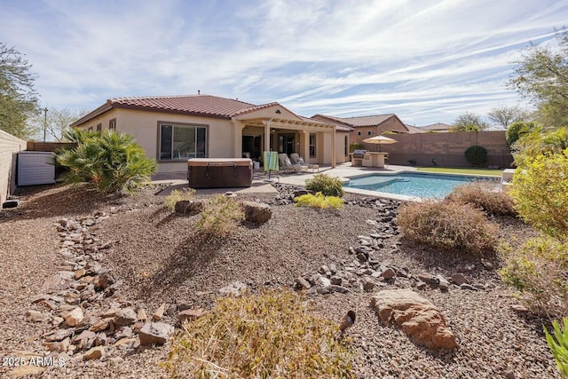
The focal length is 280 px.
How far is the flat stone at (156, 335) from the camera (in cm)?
274.6
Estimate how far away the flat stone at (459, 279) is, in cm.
418.8
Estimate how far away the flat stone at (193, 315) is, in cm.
311.9
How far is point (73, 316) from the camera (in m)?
3.24
